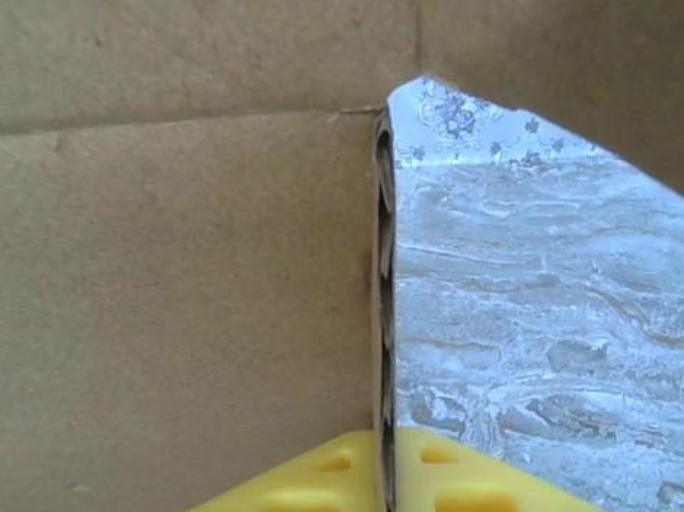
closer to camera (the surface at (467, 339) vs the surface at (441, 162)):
The surface at (467, 339)
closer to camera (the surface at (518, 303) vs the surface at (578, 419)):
The surface at (578, 419)
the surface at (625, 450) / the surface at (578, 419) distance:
23 millimetres
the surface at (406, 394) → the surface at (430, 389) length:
12 millimetres
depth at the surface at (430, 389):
277 millimetres
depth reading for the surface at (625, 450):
246 millimetres
